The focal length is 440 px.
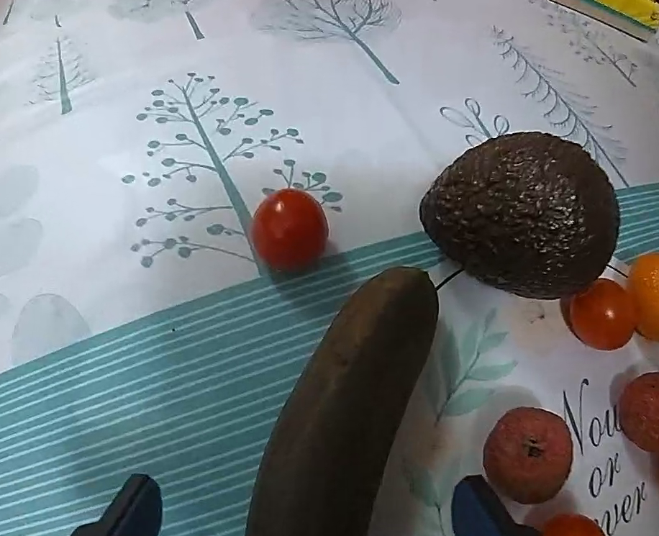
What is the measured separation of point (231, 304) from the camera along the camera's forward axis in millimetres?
152

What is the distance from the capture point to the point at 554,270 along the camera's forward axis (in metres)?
0.129

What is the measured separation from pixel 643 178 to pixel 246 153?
0.746 feet

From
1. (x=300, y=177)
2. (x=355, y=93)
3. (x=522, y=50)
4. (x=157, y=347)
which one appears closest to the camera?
(x=157, y=347)

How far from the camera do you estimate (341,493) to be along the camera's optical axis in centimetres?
10.0

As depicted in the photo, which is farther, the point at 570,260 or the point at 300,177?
the point at 300,177

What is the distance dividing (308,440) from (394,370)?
0.032 m

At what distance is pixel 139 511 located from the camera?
81mm

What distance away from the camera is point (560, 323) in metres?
0.163

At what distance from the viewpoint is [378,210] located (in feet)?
0.578

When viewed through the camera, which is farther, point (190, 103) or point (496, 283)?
point (190, 103)

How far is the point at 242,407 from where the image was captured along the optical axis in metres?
0.136

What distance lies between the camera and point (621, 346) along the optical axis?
0.148 meters

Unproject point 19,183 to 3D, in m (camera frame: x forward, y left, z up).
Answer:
(0.170, 0.143, 0.048)

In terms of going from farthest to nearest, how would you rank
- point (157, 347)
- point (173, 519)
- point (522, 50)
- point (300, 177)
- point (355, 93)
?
point (522, 50) > point (355, 93) > point (300, 177) > point (157, 347) > point (173, 519)

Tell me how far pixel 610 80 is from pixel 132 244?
33.7 centimetres

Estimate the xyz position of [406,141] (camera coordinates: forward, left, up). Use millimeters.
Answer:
(197, -35, 59)

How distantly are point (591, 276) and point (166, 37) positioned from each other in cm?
24.6

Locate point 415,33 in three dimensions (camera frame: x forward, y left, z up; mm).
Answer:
(245, -54, 148)

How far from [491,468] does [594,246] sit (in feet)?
0.261

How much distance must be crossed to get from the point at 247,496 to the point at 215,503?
11 millimetres

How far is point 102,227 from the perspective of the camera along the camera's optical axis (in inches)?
6.37

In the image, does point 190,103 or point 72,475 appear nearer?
point 72,475
